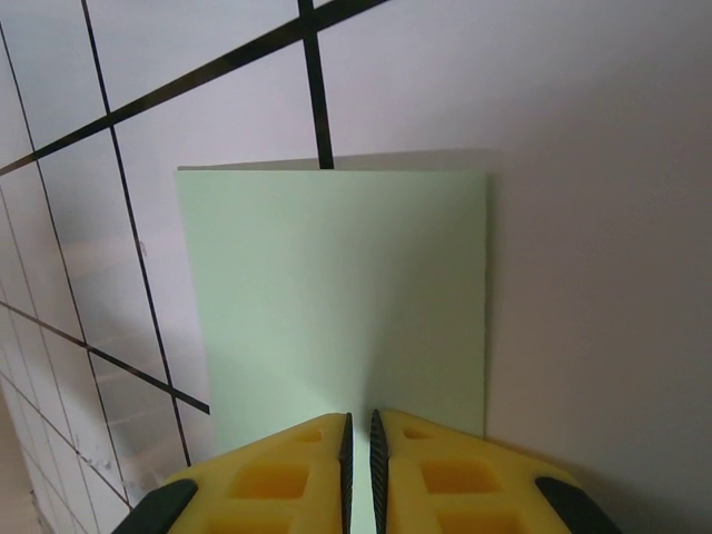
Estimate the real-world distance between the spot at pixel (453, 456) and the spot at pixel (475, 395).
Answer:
1.1 centimeters.
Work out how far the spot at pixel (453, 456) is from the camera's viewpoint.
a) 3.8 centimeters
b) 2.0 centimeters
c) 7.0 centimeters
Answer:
c
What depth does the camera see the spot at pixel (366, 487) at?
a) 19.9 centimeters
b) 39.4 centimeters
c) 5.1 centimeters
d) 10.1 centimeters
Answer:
d
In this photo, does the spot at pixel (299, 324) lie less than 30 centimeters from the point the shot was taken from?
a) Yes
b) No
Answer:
a
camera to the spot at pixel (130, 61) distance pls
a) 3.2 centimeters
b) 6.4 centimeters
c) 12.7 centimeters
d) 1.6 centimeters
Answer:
c
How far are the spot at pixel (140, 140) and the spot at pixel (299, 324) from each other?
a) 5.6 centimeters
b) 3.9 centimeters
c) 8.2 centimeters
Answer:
c
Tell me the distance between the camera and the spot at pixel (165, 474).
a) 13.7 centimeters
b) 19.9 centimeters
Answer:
b
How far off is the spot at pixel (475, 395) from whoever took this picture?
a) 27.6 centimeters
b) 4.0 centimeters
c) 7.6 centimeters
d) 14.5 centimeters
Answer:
c
